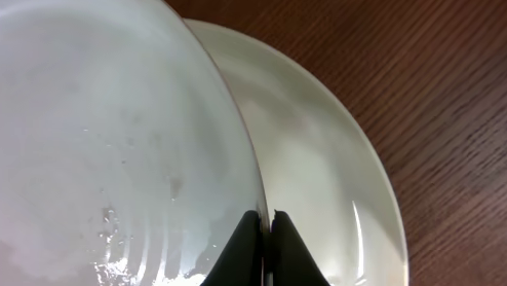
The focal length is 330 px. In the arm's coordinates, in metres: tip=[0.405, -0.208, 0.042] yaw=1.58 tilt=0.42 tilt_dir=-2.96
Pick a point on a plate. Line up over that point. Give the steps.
Plate: at (324, 177)
Going straight down, the gripper lands at: (274, 182)
Gap right in the image ≈ 0.021 m
Gap up in the image ≈ 0.003 m
Image right, in the arm's axes = (cos(yaw), sin(yaw)) = (cos(1.58), sin(1.58)) = (-0.009, 1.000)
Image up, in the arm's axes = (-sin(yaw), cos(yaw)) = (-1.000, -0.009)
Move = gap right × image right + gap up × image up = 0.021 × (-0.009, 1.000) + 0.003 × (-1.000, -0.009) = (-0.003, 0.021) m
Goal = tip + move = (0.405, -0.208) + (-0.003, 0.021) = (0.402, -0.187) m
Distance to move = √((-0.003)² + 0.021²) = 0.021 m
Lined up to begin with (within 0.02 m)? 0.021 ≥ 0.02, so no
